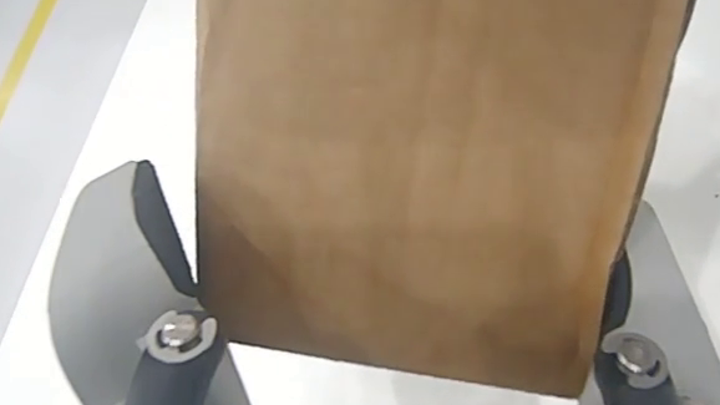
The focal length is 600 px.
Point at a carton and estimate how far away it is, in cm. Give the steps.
Position in the image: (434, 90)
Opposite edges: (198, 13), (666, 91)
Size in pixels = √((666 - 198)² + (91 - 13)²) = 474 px
Physical size ≈ 7.8 cm
Distance = focal length · physical size / size in pixels = 600 · 7.8 / 474 = 9.9 cm
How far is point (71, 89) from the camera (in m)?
1.55
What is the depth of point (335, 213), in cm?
11.0
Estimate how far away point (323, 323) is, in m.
0.12
